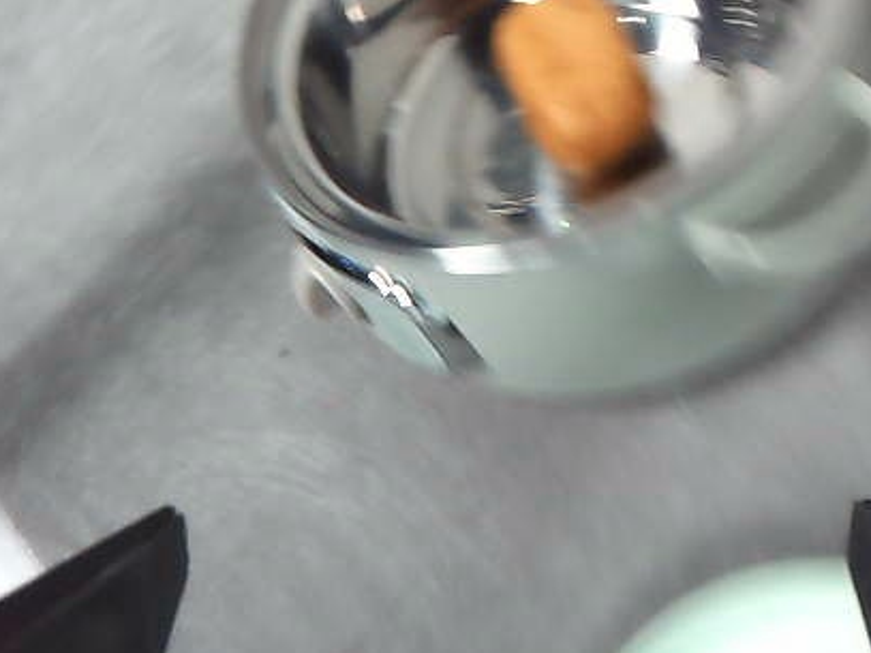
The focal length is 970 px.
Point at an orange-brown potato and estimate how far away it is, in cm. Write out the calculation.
Position in the image: (566, 54)
Edge pixels: (539, 1), (618, 165)
Span in pixels = √((618 − 539)² + (165 − 1)²) = 182 px
Actual span ≈ 7.6 cm
Depth = focal length × actual span ÷ span in pixels = 970 × 7.6 ÷ 182 = 40.5 cm
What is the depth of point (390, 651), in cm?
39.7
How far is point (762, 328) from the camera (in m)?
0.37
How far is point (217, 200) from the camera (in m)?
0.55
